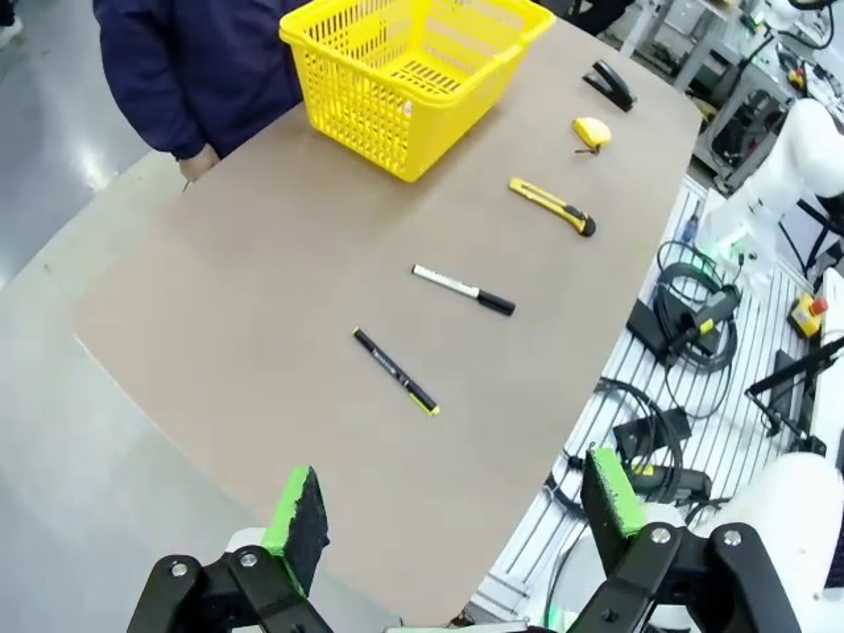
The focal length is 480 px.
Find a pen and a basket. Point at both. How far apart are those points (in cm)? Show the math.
Pen: at (397, 373), depth ≈ 53.2 cm
Basket: at (412, 69), depth ≈ 76.7 cm
Offset across the image ≈ 50.5 cm
Depth offset = 76.7 - 53.2 = 23.5 cm
Total distance = √(offset across the image² + depth offset²) = √(50.5² + 23.5²) = 55.7 cm
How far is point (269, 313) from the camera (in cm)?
54.2
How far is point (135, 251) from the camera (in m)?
0.54
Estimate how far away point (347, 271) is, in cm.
58.1
